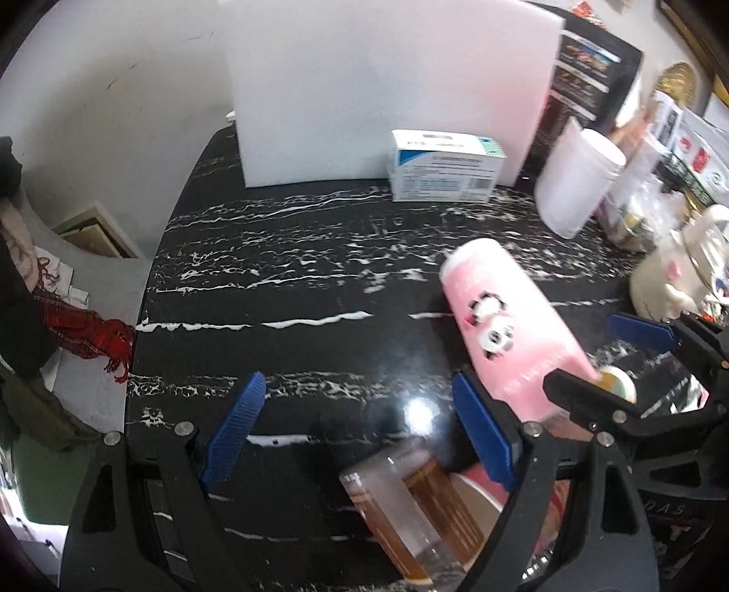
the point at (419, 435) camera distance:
7.4 in
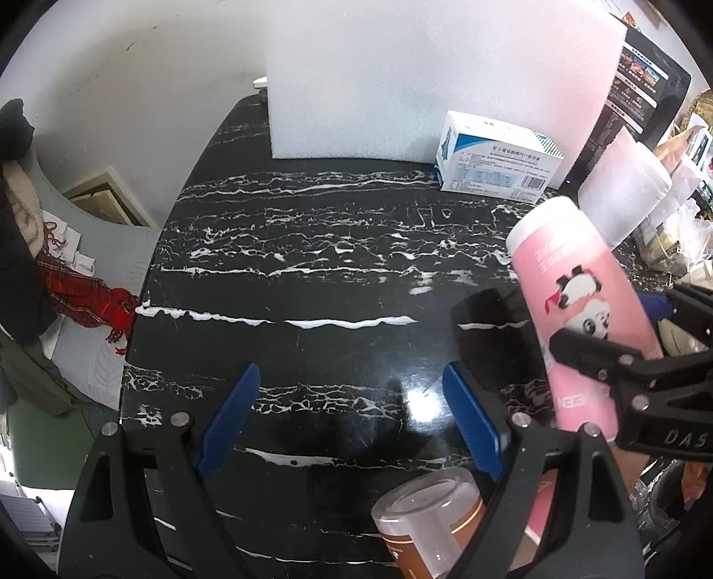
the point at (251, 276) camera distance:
8.3 in
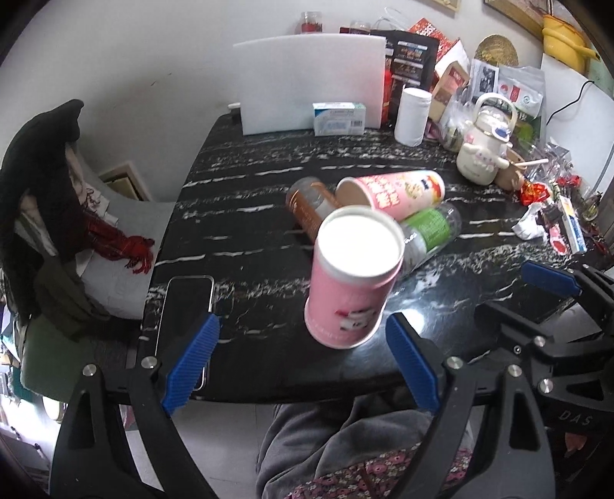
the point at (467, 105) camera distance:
13.5 in
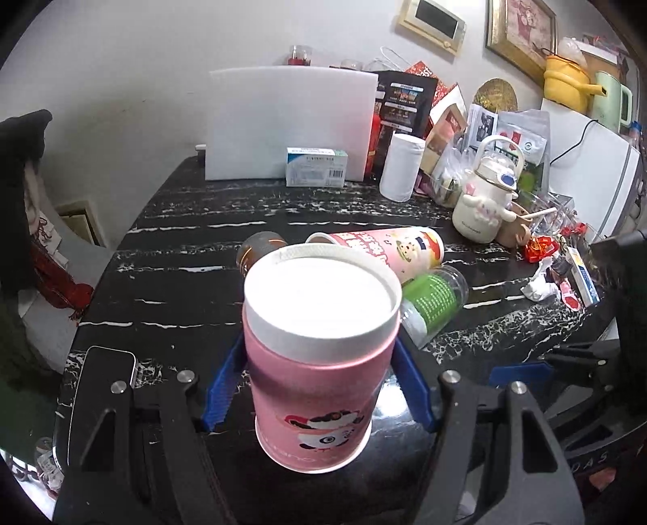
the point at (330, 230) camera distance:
14.9 in
